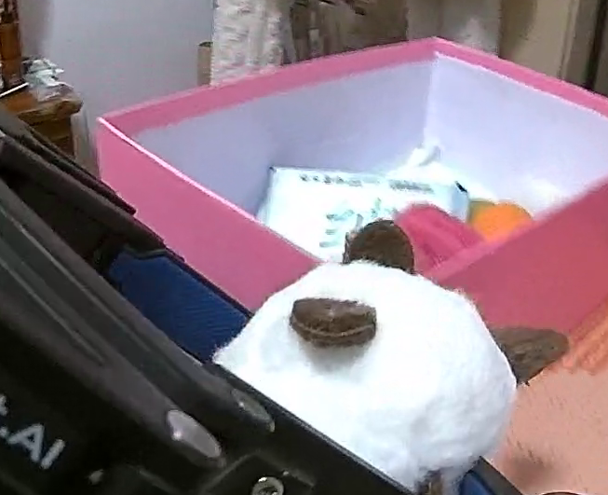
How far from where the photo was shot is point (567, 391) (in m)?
0.35

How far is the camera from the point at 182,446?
7.1 centimetres

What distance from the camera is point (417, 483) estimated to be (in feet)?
0.41

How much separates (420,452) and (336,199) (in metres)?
0.30

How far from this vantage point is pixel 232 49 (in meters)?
1.08

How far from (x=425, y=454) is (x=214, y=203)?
0.568 ft

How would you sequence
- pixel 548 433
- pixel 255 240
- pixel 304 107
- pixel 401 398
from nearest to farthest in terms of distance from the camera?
pixel 401 398 → pixel 255 240 → pixel 548 433 → pixel 304 107

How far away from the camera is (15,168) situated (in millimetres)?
145

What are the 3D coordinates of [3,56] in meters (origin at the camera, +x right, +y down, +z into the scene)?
(-0.542, -0.354, 1.144)

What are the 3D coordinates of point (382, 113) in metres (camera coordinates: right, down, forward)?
(0.058, -0.100, 0.509)

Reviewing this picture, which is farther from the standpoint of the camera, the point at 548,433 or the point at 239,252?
the point at 548,433

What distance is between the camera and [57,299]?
0.08 meters

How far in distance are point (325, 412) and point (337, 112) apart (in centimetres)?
37.2

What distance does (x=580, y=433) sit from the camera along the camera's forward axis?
1.055 ft

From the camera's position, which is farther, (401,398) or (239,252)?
(239,252)

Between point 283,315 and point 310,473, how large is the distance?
3.7cm

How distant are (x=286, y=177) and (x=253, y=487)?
338 millimetres

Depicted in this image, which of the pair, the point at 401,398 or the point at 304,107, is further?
the point at 304,107

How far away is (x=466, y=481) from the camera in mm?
126

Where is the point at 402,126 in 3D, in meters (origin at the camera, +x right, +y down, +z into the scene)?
(0.076, -0.095, 0.531)

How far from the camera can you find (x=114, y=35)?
1.53 metres

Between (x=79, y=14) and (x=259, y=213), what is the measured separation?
3.982ft

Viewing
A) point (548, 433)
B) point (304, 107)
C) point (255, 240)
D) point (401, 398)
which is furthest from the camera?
point (304, 107)
